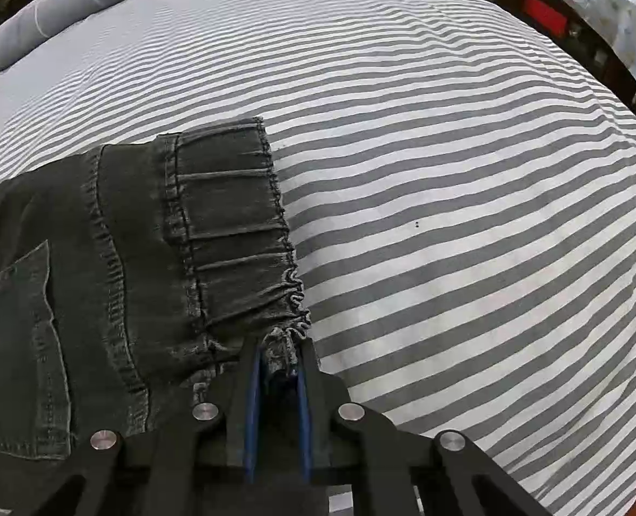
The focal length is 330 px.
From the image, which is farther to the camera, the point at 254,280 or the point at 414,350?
the point at 414,350

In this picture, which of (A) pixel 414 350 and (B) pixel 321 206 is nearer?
(A) pixel 414 350

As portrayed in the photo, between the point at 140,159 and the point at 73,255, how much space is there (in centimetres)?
5.5

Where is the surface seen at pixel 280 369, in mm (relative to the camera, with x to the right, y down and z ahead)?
(-12, 37, 106)

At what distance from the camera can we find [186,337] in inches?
4.52

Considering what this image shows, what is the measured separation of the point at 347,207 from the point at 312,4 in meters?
0.36

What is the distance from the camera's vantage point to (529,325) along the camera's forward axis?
0.468 feet

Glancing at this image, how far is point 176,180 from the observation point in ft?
0.42

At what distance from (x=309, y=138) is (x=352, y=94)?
6.2 centimetres

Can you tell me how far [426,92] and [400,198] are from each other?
11.9cm

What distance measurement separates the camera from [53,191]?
0.405 feet

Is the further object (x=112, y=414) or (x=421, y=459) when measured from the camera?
(x=112, y=414)

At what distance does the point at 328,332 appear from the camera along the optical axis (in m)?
0.15

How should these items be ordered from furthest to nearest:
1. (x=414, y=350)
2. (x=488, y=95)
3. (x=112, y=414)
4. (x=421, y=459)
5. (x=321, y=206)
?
(x=488, y=95) → (x=321, y=206) → (x=414, y=350) → (x=112, y=414) → (x=421, y=459)

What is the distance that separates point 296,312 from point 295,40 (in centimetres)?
29.6

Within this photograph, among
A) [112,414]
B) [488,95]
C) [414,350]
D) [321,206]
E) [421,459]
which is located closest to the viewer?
[421,459]

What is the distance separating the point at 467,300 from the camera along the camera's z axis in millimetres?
151

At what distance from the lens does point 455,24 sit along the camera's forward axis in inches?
12.45

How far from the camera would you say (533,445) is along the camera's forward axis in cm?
11.4

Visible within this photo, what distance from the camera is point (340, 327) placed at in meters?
0.15

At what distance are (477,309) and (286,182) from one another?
125 millimetres

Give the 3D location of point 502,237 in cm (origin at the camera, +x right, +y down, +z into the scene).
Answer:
(10.5, -1.2, 16.8)

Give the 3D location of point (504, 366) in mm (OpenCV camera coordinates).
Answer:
(90, 50, 135)
